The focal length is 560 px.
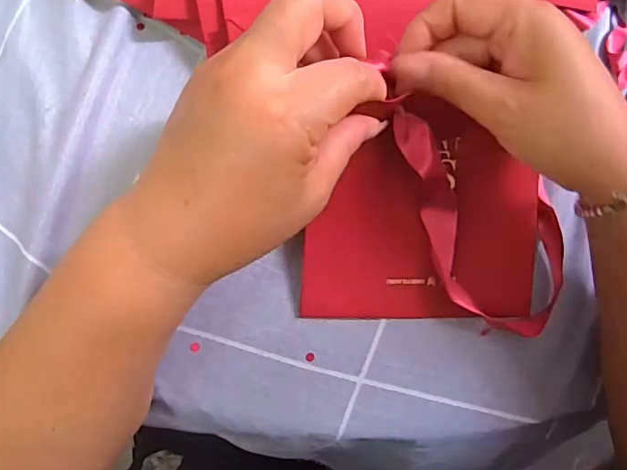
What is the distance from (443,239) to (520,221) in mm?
55

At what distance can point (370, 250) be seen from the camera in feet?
1.02

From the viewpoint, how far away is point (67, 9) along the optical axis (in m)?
0.32

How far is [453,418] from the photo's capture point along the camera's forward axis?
1.029 ft

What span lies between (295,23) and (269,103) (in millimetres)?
36

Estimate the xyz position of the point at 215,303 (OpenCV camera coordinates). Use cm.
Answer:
(-5.5, 3.9, 30.7)

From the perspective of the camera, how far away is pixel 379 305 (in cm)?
31.5

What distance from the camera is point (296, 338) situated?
0.31 m

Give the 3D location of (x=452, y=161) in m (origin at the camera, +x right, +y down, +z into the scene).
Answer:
(0.078, -0.040, 0.304)

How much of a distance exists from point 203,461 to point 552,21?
0.48m

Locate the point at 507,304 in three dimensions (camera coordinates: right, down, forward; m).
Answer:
(0.119, 0.041, 0.323)

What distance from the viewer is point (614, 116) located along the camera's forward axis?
0.21 m

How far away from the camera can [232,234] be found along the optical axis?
21.2cm

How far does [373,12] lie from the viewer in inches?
11.99

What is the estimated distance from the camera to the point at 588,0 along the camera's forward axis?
13.26 inches
